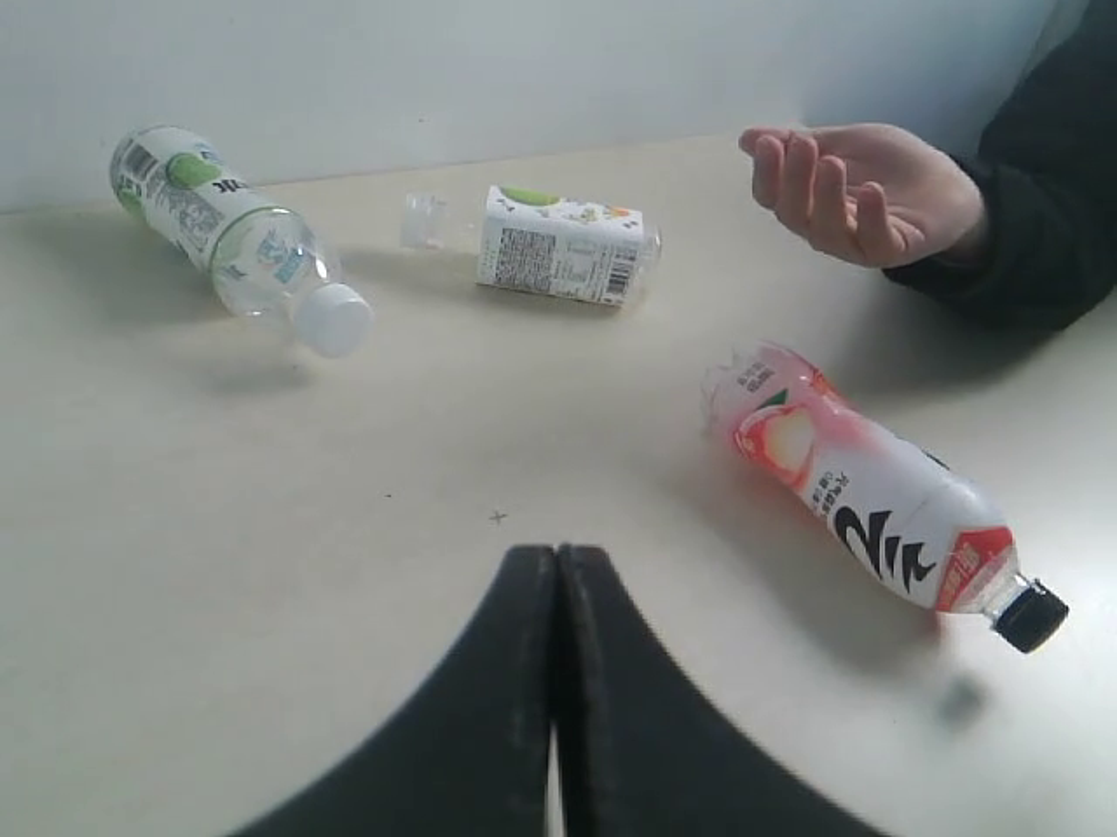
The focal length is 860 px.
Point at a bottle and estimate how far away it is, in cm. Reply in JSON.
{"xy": [273, 271], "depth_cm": 49.6}
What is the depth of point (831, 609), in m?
0.423
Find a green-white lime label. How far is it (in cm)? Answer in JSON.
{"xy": [171, 182], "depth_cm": 53.3}
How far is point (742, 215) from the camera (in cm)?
80.0
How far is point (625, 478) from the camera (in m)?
0.473
